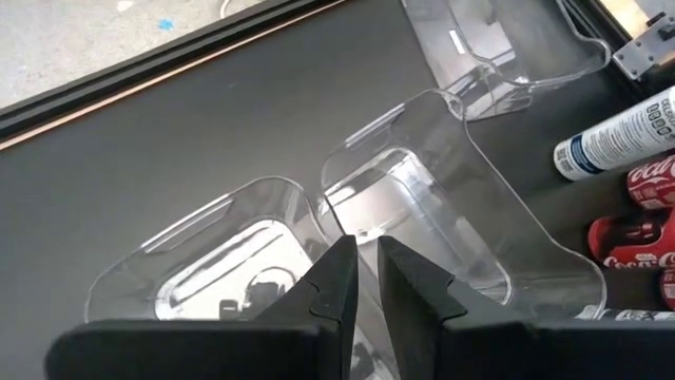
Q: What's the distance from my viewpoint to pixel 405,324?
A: Around 0.077 m
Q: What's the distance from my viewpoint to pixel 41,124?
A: Around 0.350 m
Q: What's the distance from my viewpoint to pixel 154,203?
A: Around 0.353 m
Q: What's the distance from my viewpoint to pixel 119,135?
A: Around 0.365 m
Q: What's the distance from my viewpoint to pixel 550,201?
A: Around 0.454 m
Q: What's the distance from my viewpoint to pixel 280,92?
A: Around 0.418 m
